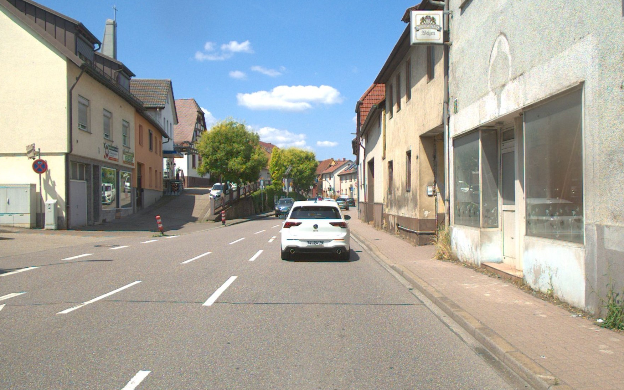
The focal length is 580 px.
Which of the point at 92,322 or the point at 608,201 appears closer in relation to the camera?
the point at 608,201

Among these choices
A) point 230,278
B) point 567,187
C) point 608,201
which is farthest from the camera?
point 230,278

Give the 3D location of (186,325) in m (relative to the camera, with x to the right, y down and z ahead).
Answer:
(-1.48, 1.48, 6.86)

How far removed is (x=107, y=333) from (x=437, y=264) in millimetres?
7411

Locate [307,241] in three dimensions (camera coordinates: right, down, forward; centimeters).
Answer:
(-11, 106, 1365)

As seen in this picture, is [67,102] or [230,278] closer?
[230,278]

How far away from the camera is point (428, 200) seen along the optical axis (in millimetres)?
16570

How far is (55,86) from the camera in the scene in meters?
24.8

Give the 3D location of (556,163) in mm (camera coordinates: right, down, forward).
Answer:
(3684, -453, 8595)

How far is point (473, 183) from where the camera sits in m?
12.6

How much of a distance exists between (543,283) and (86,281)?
313 inches

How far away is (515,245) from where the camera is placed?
405 inches

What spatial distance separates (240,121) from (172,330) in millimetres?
38949

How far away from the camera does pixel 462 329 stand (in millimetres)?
6690

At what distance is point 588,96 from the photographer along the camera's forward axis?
6.68 meters

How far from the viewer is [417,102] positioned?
16980 millimetres

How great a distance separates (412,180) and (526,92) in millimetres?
9063

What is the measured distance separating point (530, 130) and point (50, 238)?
18685 mm

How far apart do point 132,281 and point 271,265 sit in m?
3.65

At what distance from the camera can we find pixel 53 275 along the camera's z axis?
12.1 meters

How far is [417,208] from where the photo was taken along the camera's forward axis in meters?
17.0

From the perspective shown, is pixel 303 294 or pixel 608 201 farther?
pixel 303 294

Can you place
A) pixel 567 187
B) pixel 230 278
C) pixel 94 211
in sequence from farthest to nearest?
pixel 94 211 → pixel 230 278 → pixel 567 187
